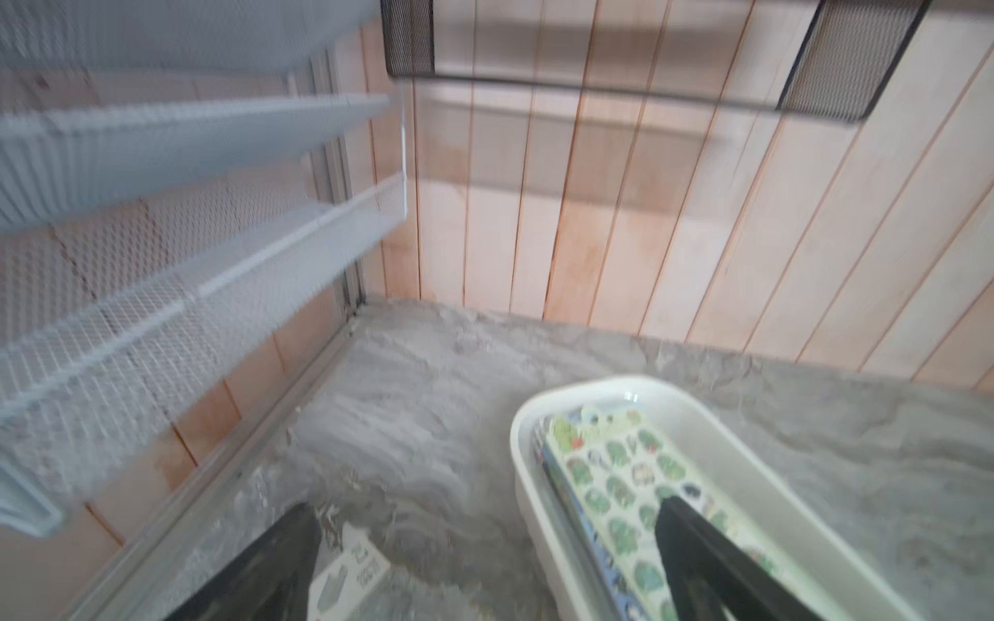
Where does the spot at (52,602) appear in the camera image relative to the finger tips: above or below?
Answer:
Below.
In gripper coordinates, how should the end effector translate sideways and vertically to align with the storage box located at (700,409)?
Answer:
0.163m right and 0.093m down.
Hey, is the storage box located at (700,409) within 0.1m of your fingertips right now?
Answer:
No.
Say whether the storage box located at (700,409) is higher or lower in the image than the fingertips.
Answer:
Higher.
